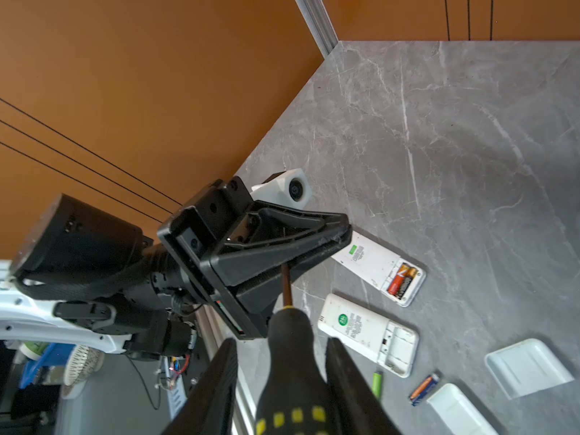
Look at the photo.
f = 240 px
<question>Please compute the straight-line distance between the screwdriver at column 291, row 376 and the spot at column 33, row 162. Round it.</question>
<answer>About 0.72 m, straight-line.</answer>
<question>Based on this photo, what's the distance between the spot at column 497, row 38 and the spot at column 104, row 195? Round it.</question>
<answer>Just about 0.88 m.</answer>
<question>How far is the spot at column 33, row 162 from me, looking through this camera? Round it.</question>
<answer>I'd say 0.50 m.</answer>
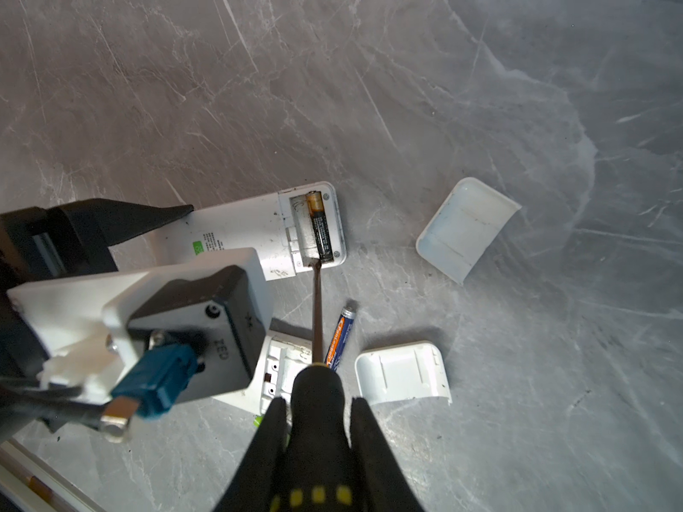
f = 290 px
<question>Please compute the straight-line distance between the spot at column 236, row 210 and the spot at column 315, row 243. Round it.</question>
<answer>About 0.06 m, straight-line.</answer>
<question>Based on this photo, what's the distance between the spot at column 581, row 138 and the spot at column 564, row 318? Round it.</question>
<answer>Just about 0.10 m.</answer>
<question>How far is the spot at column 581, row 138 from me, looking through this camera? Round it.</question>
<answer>I'd say 0.18 m.</answer>
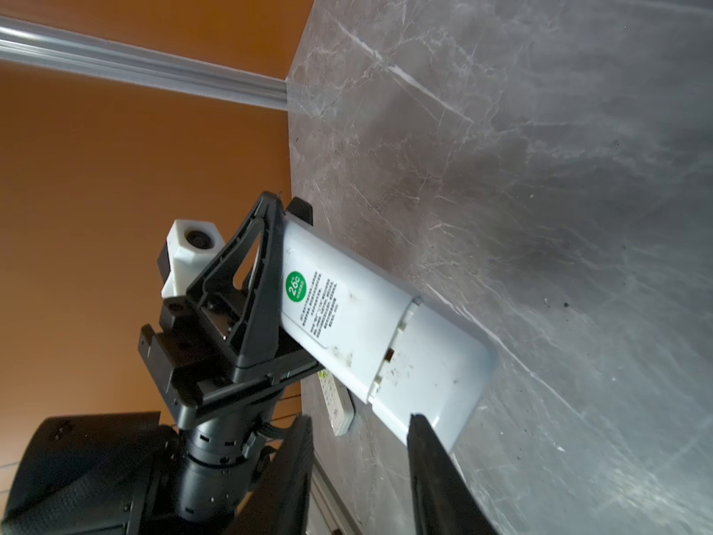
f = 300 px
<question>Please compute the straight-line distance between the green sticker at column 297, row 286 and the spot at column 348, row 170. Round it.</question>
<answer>About 0.25 m, straight-line.</answer>
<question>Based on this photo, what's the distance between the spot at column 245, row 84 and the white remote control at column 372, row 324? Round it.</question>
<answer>Just about 0.67 m.</answer>
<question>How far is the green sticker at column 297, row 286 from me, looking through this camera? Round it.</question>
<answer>I'd say 0.16 m.</answer>
